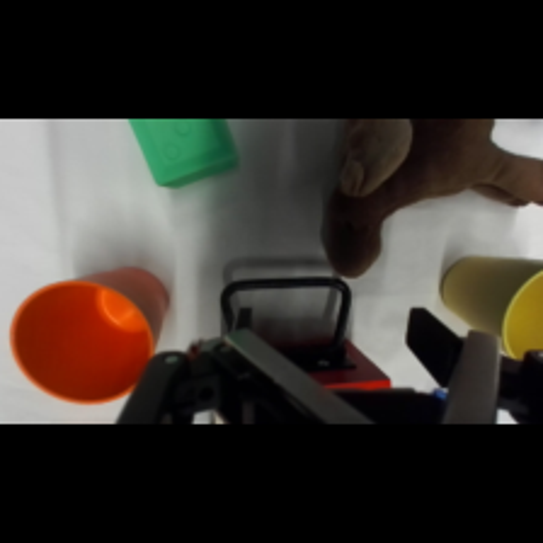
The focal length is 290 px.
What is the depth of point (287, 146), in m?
0.24
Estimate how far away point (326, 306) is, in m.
0.27
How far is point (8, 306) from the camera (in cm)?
24.6
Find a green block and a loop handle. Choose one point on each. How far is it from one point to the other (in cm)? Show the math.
Green block: at (185, 149), depth ≈ 18.5 cm
Loop handle: at (287, 309), depth ≈ 26.8 cm
Difference across the image ≈ 13.0 cm
Depth difference = 26.8 − 18.5 = 8.3 cm
Total distance = √(difference across the image² + depth difference²) = √(13.0² + 8.3²) = 15.4 cm
